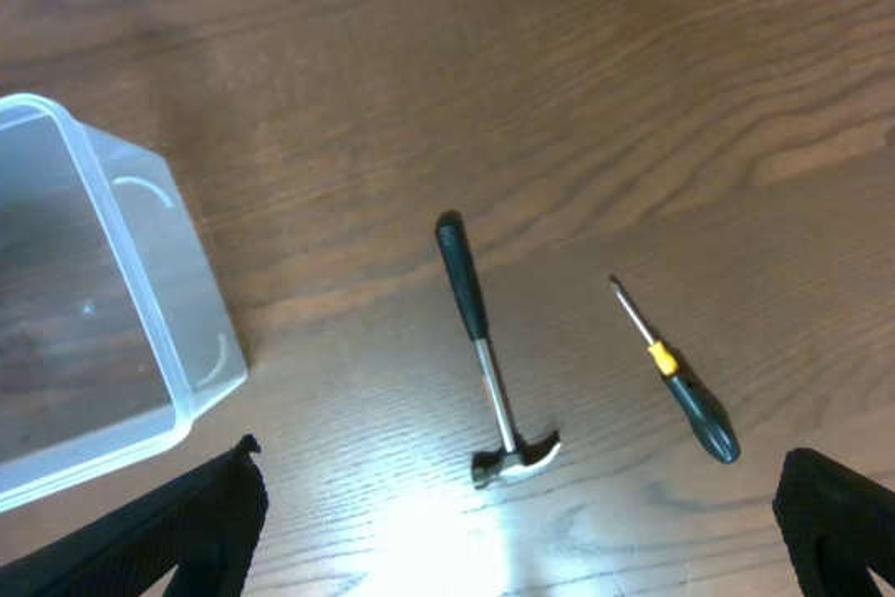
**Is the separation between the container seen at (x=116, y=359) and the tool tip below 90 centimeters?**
yes

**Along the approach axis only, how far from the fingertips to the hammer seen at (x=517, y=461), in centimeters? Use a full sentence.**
In the pointing direction, the distance still to close between the jaws and the hammer seen at (x=517, y=461) is 21.8 centimeters.

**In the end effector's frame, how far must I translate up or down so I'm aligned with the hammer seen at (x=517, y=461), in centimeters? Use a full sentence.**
The up/down move of the end effector in its own frame that lines it up with the hammer seen at (x=517, y=461) is 18.6 centimeters down.

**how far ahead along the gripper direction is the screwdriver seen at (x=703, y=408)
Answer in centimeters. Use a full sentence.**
Ignoring sideways offset, the screwdriver seen at (x=703, y=408) is ahead of the fingertips along the gripper's pointing direction by 23.2 centimeters.

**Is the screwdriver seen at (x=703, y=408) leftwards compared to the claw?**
no

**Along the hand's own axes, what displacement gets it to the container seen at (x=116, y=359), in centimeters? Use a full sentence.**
The fingertips will meet the container seen at (x=116, y=359) after a gripper-frame move of 27.3 centimeters to the left, 11.8 centimeters down and 23.9 centimeters forward.

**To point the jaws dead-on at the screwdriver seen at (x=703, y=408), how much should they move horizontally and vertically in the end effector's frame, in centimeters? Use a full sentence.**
The in-plane displacement from the gripper axis to the screwdriver seen at (x=703, y=408) amounts to 12.7 centimeters to the right and 15.2 centimeters down.

